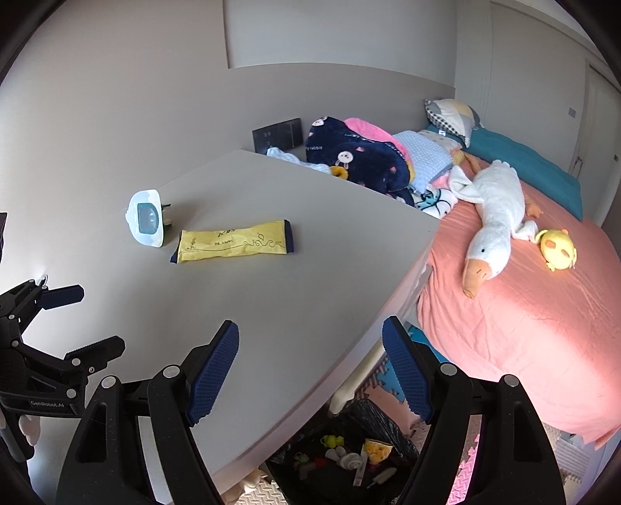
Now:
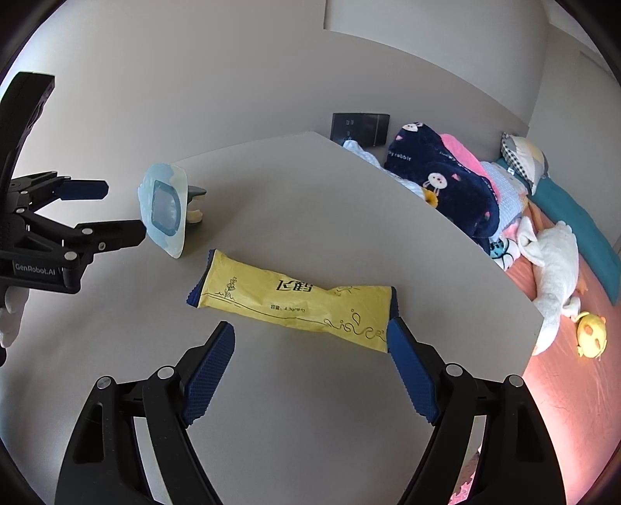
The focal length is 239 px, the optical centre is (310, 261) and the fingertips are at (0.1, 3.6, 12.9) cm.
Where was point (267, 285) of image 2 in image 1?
[212, 236]
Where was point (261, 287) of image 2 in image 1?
[209, 238]
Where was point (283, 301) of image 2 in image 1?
[221, 239]
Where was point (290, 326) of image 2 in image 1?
[229, 255]
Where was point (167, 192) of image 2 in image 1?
[148, 207]
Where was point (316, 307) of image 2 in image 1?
[238, 236]
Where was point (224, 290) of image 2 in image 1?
[190, 245]
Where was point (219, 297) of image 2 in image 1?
[187, 250]
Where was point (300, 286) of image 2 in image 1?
[229, 231]
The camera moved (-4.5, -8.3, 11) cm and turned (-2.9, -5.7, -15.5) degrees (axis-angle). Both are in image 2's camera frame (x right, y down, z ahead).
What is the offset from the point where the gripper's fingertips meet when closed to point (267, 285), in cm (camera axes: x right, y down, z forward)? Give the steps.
Match in image 1: (212, 236)
Lens distortion: small
With the camera's turn undone = (212, 236) rotated by (2.9, 5.7, 15.5) degrees = (249, 203)
Parallax in y = 203 - 285 = -82 px
Pixels from centre = 203 - 261 = -58 px
Depth = (focal length * move down - pixels from centre * move ahead) / parallax = (239 * (-8.3) - (-58) * 11) / (-82) = (-1983.7 - (-638)) / (-82) = -1345.7 / (-82) = 16.4 cm
Right of the camera = (x - centre x) * depth / focal length = (267 - 310) * 16.4 / 239 = -3.0 cm
Down from the camera = (y - centre y) * depth / focal length = (285 - 261) * 16.4 / 239 = 1.6 cm
From the fingertips = (right, down, depth) - fingertips = (-3.0, 1.6, 16.4) - (0.1, 3.6, 12.9) = (-3.1, -2.0, 3.5) cm
If I closed now, would that point be between the fingertips? no
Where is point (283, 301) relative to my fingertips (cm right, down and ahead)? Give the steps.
Match in image 1: (221, 239)
Lens distortion: small
With the camera's turn undone = (221, 239) rotated by (2.9, 5.7, 15.5) degrees = (257, 208)
Parallax in y = 208 - 301 = -93 px
Pixels from centre = 208 - 261 = -53 px
Depth = (focal length * move down - pixels from centre * move ahead) / parallax = (239 * (-8.3) - (-53) * 11) / (-93) = (-1983.7 - (-583)) / (-93) = -1400.7 / (-93) = 15.1 cm
Right of the camera = (x - centre x) * depth / focal length = (283 - 310) * 15.1 / 239 = -1.7 cm
Down from the camera = (y - centre y) * depth / focal length = (301 - 261) * 15.1 / 239 = 2.5 cm
From the fingertips = (right, down, depth) - fingertips = (-1.7, 2.5, 15.1) - (0.1, 3.6, 12.9) = (-1.8, -1.1, 2.2) cm
If I closed now, would that point be between the fingertips? no
